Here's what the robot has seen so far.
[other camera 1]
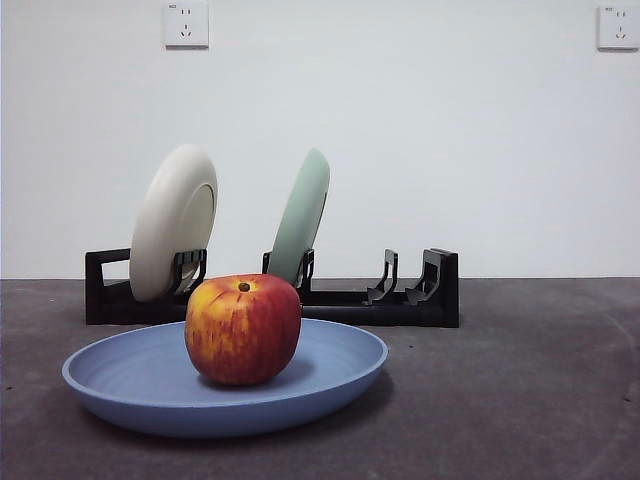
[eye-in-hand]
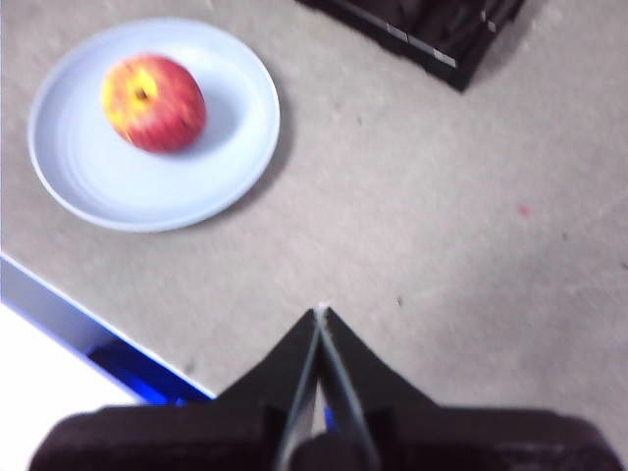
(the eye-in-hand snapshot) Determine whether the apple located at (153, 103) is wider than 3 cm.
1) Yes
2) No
1)
